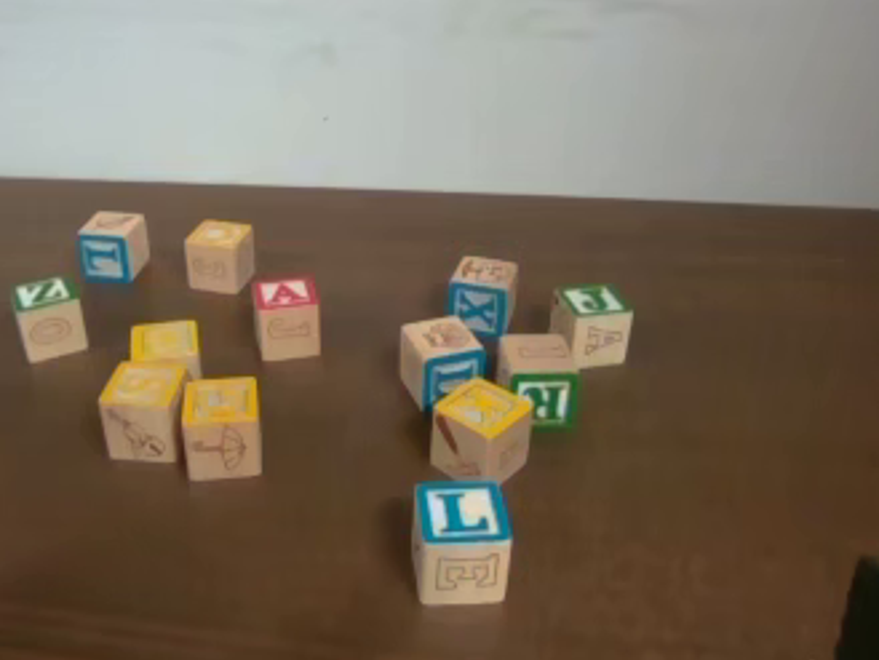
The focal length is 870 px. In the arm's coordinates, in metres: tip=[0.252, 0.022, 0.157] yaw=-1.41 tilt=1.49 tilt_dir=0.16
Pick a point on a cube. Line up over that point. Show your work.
Cube: pixel (217, 412)
Going straight down, the gripper lands: below the image
Error right in the image ≈ -0.058 m
Error up in the image ≈ 0.220 m
Image right, in the arm's axes = (cos(yaw), sin(yaw)) = (cos(-1.41), sin(-1.41)) = (0.160, -0.987)
Image up, in the arm's axes = (-sin(yaw), cos(yaw)) = (0.987, 0.160)
Move = error right * image right + error up * image up = -0.058 * (0.160, -0.987) + 0.220 * (0.987, 0.160) = (0.208, 0.092) m
New position = tip + move = (0.252, 0.022) + (0.208, 0.092) = (0.460, 0.114) m
Distance to move = sqrt(0.208^2 + 0.092^2) = 0.227 m
Lined up already (within 0.02 m)? 0.227 >= 0.02, so no
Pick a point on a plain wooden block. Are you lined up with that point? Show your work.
Plain wooden block: pixel (140, 396)
Going straight down, the gripper lands: below the image
Error right in the image ≈ -0.091 m
Error up in the image ≈ 0.231 m
Image right, in the arm's axes = (cos(yaw), sin(yaw)) = (cos(-1.41), sin(-1.41)) = (0.160, -0.987)
Image up, in the arm's axes = (-sin(yaw), cos(yaw)) = (0.987, 0.160)
Move = error right * image right + error up * image up = -0.091 * (0.160, -0.987) + 0.231 * (0.987, 0.160) = (0.213, 0.127) m
New position = tip + move = (0.252, 0.022) + (0.213, 0.127) = (0.465, 0.149) m
Distance to move = sqrt(0.213^2 + 0.127^2) = 0.248 m
Lined up (within 0.02 m)? 0.248 >= 0.02, so no
